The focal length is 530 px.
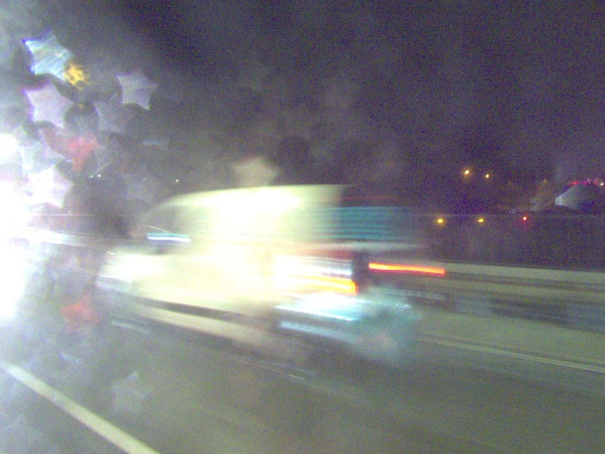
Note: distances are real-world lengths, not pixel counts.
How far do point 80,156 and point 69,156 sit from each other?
118 cm

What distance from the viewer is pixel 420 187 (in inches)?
172

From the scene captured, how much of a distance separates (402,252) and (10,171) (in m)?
61.5

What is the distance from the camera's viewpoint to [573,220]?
27.6 feet

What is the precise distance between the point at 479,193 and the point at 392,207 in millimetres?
25488

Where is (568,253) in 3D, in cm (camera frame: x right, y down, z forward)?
(418, 40, 847)

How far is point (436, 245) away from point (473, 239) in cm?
72

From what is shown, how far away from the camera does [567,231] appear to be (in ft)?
27.5

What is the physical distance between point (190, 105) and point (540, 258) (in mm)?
75955

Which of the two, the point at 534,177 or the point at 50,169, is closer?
the point at 534,177

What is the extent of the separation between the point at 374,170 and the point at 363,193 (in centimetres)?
20

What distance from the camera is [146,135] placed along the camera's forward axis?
248ft

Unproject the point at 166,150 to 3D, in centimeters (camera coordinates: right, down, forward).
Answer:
(-1896, -1033, 7348)

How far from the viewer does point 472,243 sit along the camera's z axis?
4972 millimetres

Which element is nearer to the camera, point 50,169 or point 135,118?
point 50,169

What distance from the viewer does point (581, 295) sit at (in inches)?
218

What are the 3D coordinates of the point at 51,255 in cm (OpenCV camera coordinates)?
(-820, 89, 1733)

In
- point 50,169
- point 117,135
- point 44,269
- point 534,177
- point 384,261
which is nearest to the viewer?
point 384,261

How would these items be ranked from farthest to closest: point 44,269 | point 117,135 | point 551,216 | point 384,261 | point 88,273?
point 117,135, point 44,269, point 88,273, point 551,216, point 384,261

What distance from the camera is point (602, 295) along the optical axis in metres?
5.41

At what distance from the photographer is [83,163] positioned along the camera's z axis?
5464 cm

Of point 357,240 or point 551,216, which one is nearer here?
point 357,240

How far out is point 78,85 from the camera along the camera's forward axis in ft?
8.65
